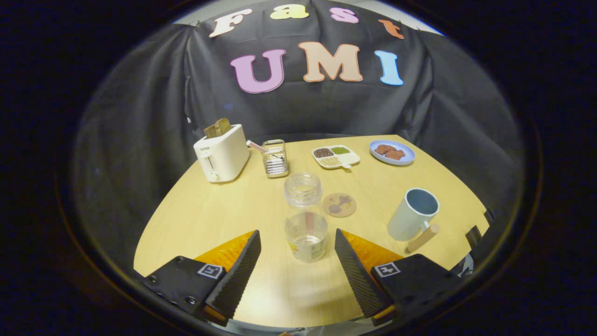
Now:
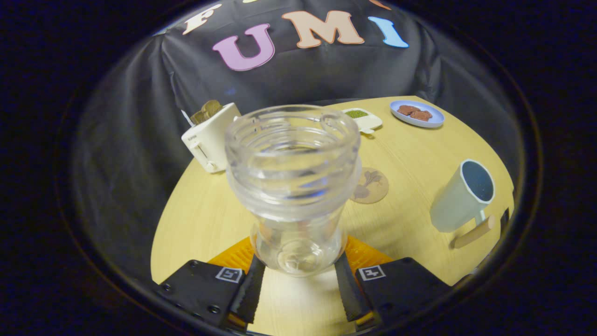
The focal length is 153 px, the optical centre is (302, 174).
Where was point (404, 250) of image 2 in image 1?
hidden
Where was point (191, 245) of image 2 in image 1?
[187, 240]
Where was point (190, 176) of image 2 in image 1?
[189, 180]
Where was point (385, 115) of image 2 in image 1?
[364, 153]
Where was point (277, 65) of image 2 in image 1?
[282, 94]
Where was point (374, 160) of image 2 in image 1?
[347, 188]
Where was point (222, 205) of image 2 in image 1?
[222, 209]
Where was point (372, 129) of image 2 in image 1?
[350, 164]
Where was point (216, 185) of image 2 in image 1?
[216, 192]
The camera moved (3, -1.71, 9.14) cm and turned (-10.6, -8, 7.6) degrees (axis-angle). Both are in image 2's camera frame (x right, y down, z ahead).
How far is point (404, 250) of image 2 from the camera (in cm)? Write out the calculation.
Match in image 1: hidden, so can't triangulate
Depth ≈ 15.1 cm
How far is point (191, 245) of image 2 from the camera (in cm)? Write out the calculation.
Match in image 1: (187, 240)
Lens distortion: too large to triangulate
Depth ≈ 23.2 cm
